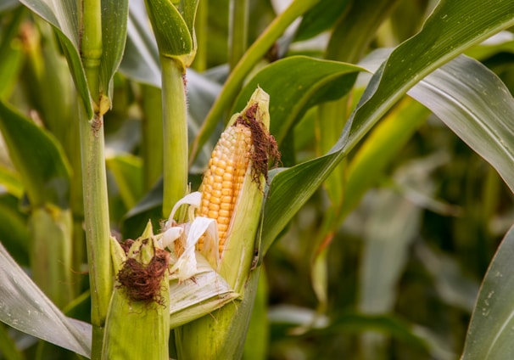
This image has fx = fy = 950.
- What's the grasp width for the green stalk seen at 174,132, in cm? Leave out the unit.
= 2.1
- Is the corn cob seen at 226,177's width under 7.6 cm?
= yes
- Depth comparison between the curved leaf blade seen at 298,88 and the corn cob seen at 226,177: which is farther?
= curved leaf blade
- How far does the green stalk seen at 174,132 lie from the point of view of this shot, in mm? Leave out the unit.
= 898
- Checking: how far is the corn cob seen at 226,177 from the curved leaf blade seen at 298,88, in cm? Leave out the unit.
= 23.3
